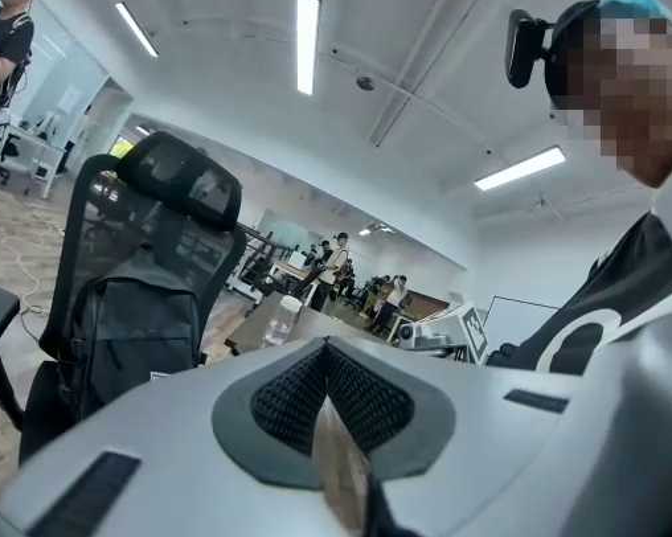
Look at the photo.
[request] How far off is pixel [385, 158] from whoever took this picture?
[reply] 3.28 m
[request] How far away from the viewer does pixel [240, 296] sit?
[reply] 2.93 m
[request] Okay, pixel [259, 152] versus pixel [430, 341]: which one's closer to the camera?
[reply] pixel [430, 341]
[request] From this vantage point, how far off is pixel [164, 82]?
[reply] 2.28 m
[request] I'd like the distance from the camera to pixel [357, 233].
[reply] 5.40 m
